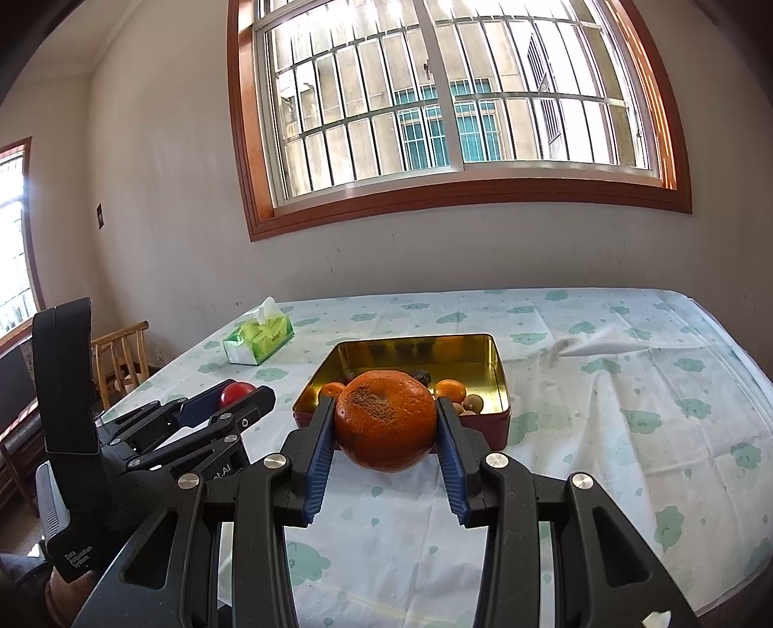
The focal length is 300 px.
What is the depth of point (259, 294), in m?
1.114
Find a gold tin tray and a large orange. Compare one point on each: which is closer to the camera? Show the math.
Gold tin tray: at (468, 358), depth ≈ 42.8 cm
Large orange: at (385, 413), depth ≈ 10.1 cm
Compare the depths: 10.1 < 42.8
Closer: large orange
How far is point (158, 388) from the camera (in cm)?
49.9
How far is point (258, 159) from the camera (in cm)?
93.2
